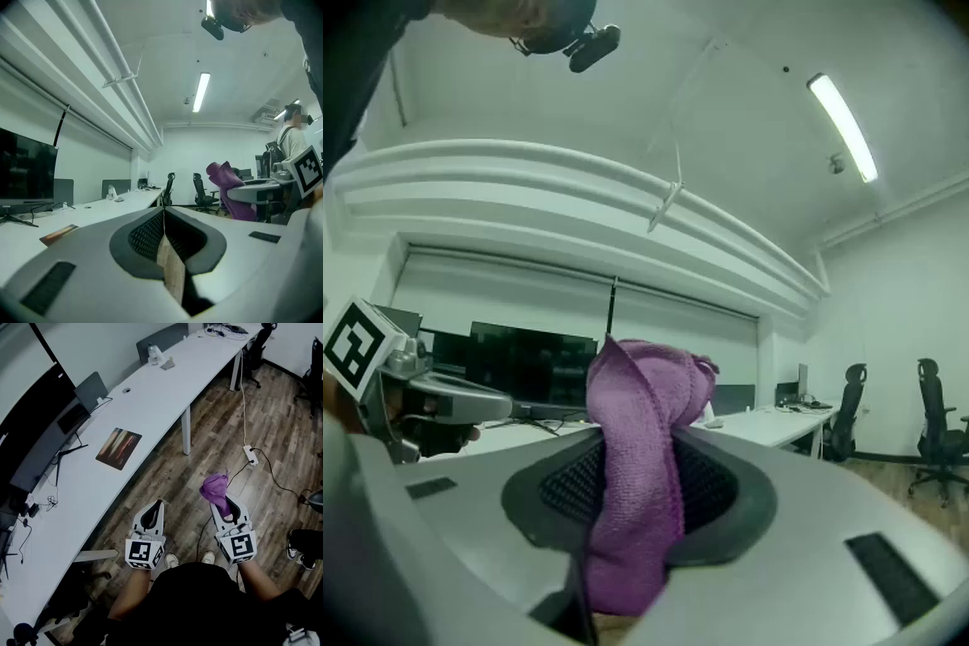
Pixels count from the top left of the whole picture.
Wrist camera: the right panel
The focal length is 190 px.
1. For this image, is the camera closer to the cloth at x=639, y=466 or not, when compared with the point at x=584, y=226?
yes
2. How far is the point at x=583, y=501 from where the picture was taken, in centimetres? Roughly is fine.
Roughly 7 centimetres.
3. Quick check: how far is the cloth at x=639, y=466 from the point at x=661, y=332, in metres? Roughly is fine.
1.48 metres
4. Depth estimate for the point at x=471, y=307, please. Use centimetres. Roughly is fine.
Approximately 100 centimetres.
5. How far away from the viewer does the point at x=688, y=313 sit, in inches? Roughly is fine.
Roughly 67 inches.
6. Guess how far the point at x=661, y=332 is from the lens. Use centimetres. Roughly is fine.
155 centimetres from the camera.
